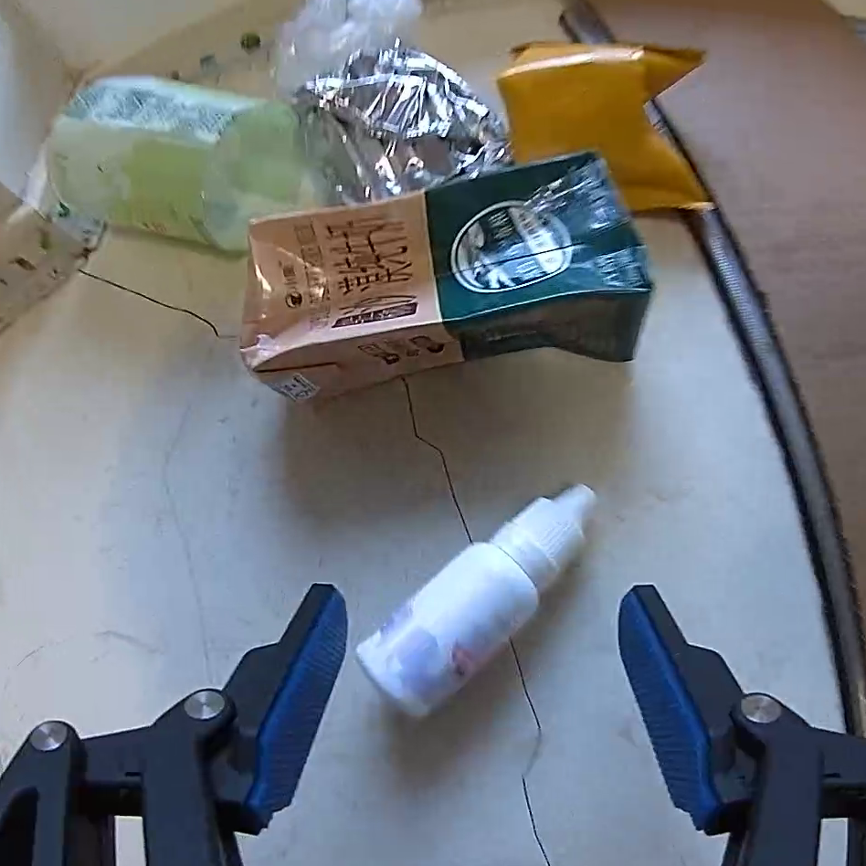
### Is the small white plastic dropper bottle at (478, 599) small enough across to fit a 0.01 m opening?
no

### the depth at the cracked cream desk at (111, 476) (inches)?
6.9 in

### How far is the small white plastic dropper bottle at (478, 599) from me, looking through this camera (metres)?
0.129 m

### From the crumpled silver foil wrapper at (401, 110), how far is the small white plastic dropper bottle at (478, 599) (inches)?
5.8 in

